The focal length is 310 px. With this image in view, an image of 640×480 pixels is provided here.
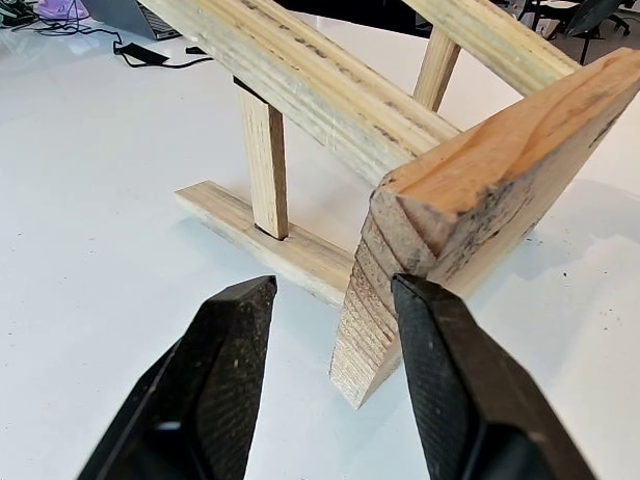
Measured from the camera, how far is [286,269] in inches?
9.80

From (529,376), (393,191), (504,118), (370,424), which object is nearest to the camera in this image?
(529,376)

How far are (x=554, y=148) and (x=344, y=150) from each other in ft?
0.24

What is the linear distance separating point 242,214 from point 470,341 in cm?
24.7

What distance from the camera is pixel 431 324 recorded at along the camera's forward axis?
0.219 feet

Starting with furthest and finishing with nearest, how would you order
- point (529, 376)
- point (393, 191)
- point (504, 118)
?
1. point (504, 118)
2. point (393, 191)
3. point (529, 376)

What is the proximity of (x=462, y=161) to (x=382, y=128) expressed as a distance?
0.120 feet

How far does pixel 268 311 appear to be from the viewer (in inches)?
3.58

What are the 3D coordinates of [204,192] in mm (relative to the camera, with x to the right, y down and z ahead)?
(-111, -45, 307)

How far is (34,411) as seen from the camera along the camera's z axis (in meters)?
0.18

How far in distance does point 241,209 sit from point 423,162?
0.717 ft

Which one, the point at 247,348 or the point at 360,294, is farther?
the point at 360,294

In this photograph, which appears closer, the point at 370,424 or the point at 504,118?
the point at 504,118

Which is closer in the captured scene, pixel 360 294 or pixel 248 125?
pixel 360 294

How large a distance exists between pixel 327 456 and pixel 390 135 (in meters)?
0.16

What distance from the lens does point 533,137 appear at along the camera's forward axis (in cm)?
10.8

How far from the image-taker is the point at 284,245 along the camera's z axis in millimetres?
257

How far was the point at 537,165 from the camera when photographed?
0.333ft

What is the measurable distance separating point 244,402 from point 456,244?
71 mm

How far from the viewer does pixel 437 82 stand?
0.29 meters

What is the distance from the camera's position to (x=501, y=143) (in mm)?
103

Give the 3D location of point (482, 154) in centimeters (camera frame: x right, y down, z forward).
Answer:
(5.0, -2.6, 9.9)

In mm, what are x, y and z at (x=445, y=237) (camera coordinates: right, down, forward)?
(33, -1, 82)
